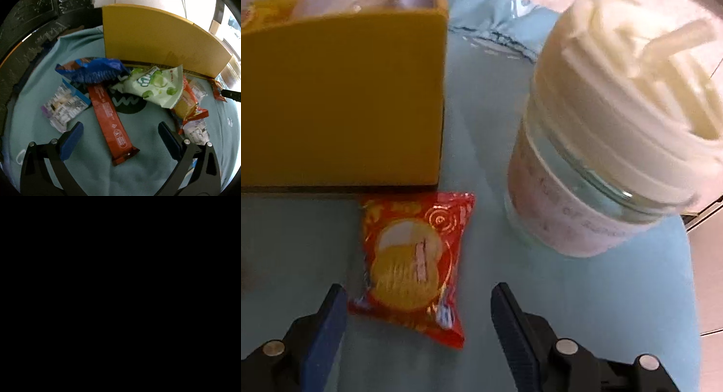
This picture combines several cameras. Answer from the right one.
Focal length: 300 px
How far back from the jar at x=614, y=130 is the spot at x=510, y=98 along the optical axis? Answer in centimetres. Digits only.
15.0
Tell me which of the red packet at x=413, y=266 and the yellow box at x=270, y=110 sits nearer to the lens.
yellow box
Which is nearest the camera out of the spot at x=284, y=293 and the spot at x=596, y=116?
spot at x=596, y=116
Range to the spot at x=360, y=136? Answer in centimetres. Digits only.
11.6
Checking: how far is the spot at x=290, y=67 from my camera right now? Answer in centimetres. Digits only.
7.7
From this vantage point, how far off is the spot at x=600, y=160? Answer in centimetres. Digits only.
8.6
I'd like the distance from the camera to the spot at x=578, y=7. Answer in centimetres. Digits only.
7.9
